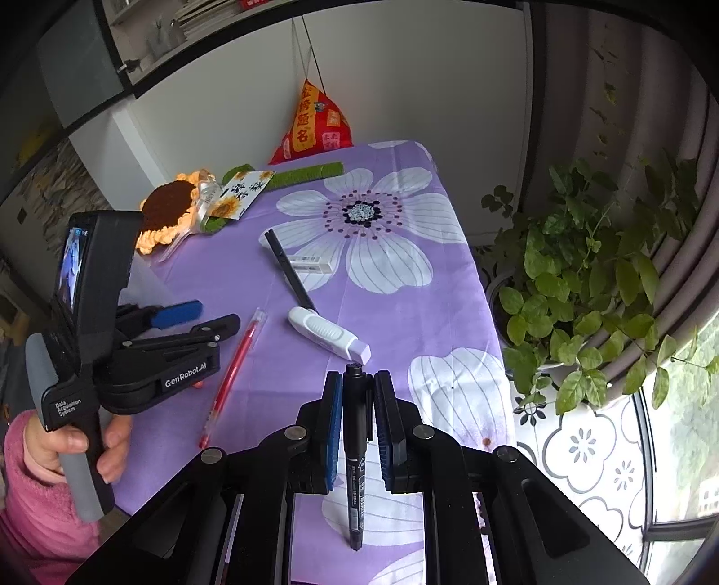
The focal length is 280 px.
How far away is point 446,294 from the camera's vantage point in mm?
238

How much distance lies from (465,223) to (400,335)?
2.491 feet

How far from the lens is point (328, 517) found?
6.03 inches

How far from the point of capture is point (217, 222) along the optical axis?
0.36 meters

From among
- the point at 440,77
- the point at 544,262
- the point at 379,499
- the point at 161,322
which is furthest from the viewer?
the point at 440,77

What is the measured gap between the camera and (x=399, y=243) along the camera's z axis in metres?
0.28

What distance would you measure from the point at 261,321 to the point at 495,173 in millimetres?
772

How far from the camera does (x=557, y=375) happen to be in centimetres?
49.6

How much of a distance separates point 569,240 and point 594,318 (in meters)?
0.15

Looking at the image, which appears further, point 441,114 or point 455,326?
point 441,114

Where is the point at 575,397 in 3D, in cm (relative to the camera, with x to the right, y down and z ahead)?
(31.0, 12.7, 28.8)

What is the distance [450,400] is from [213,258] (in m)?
0.34

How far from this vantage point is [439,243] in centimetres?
27.5

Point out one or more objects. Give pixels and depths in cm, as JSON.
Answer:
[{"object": "black marker", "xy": [356, 454], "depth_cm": 10.8}]

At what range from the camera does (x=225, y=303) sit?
28.7 centimetres

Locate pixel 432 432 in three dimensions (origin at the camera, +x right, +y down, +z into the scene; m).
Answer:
(0.024, 0.039, 0.078)

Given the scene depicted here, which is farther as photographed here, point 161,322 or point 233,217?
point 233,217

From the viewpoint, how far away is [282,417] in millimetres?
203
